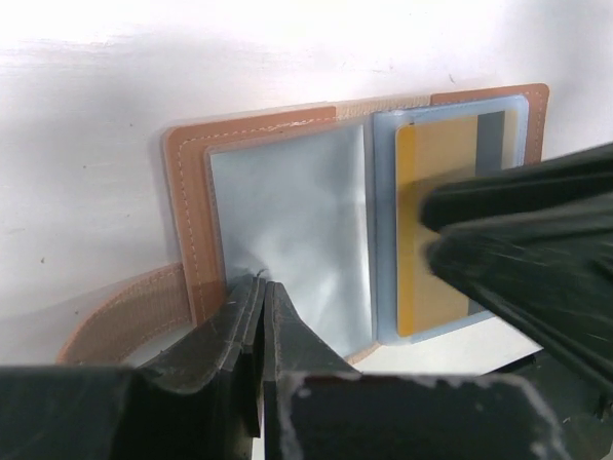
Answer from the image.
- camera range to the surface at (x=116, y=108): 0.118 metres.
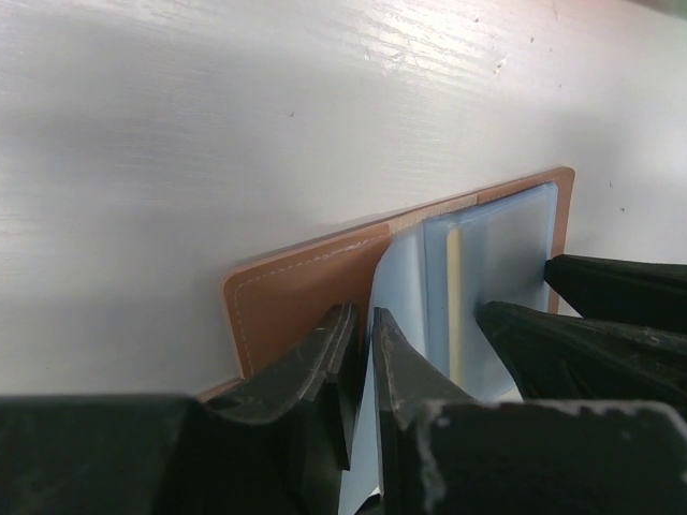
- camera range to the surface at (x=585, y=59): 0.181 metres.
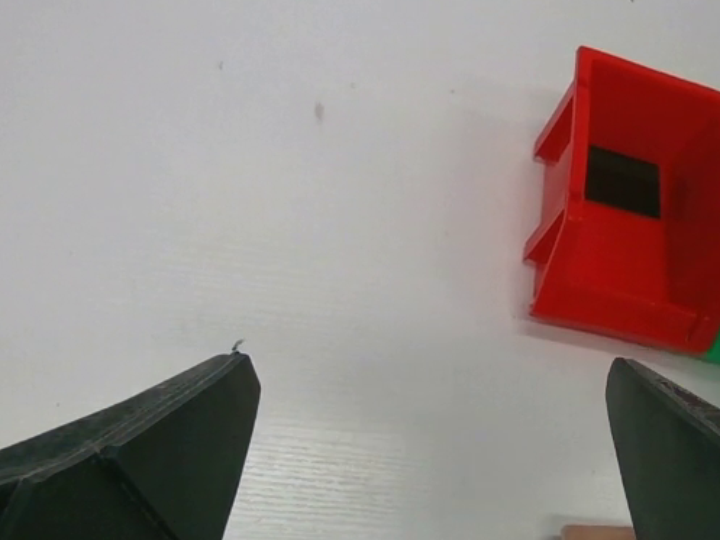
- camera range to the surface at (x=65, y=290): 0.369 metres.
